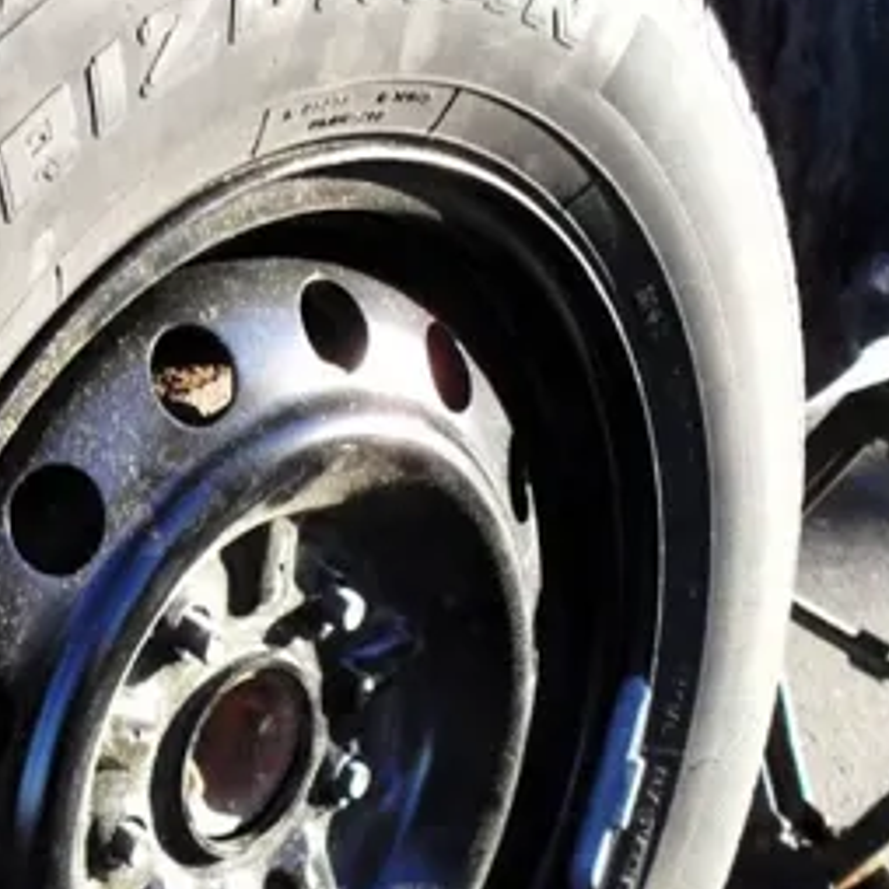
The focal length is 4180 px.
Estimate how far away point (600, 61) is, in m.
1.403
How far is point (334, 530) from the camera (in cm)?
142.5
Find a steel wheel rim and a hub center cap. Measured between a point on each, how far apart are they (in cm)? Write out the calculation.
Steel wheel rim: at (141, 628), depth ≈ 133.3 cm
Hub center cap: at (246, 754), depth ≈ 141.6 cm
Gap across the image ≈ 5.5 cm
Depth gap = 141.6 − 133.3 = 8.3 cm
Distance = √(gap across the image² + depth gap²) = √(5.5² + 8.3²) = 10.0 cm
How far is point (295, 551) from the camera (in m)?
1.406
